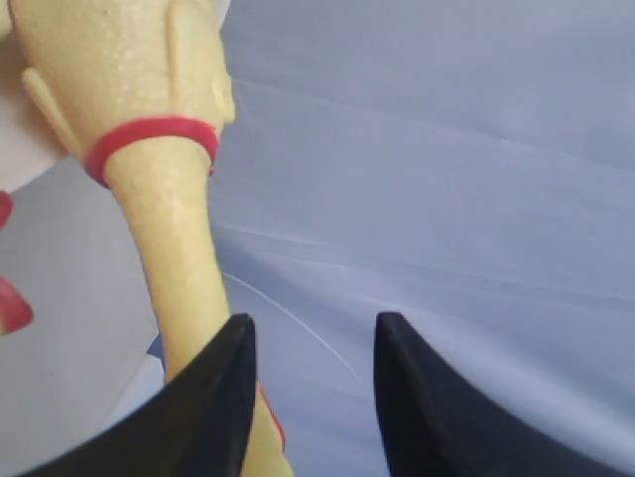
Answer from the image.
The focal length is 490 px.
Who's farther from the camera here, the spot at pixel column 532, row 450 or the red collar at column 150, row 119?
The red collar at column 150, row 119
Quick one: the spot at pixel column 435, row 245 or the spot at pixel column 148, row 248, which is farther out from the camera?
The spot at pixel column 435, row 245
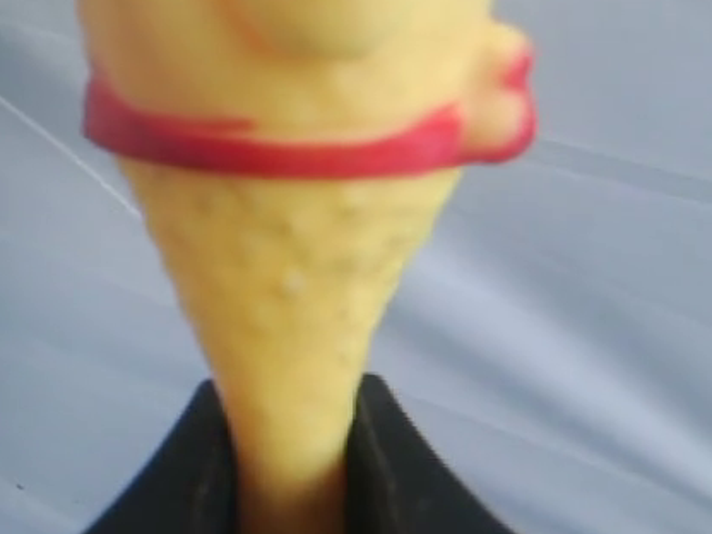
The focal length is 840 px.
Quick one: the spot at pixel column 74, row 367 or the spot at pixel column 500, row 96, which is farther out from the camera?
The spot at pixel column 74, row 367
